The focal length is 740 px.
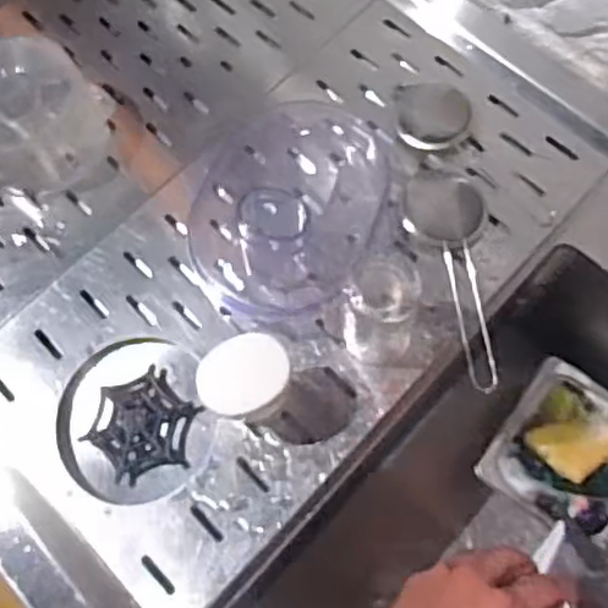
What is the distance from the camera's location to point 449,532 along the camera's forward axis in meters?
0.953

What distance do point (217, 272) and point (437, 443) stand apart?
0.401 meters

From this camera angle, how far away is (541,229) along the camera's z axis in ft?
2.398

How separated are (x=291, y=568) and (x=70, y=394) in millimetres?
383

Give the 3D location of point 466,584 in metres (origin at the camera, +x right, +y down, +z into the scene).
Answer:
(0.103, 0.175, 0.507)

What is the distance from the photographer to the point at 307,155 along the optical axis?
0.761 metres

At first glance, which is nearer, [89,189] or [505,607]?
[505,607]

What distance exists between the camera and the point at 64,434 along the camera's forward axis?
2.245 ft

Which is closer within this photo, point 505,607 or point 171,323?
point 505,607

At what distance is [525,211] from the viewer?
0.734 metres

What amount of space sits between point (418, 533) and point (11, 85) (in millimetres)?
696

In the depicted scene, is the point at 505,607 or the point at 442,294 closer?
the point at 505,607

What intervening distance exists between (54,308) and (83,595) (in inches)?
9.85

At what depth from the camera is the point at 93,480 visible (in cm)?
67.8

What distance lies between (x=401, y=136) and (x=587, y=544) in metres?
0.477

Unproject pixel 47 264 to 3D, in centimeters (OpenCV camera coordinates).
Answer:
(-25.5, -4.1, 73.0)

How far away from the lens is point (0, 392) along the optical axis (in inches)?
27.33

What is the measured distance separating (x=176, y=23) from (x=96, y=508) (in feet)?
1.694

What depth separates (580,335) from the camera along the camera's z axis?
942mm

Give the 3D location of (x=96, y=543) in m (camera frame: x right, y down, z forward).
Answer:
(-0.178, 0.199, 0.661)

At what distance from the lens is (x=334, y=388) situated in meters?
0.691
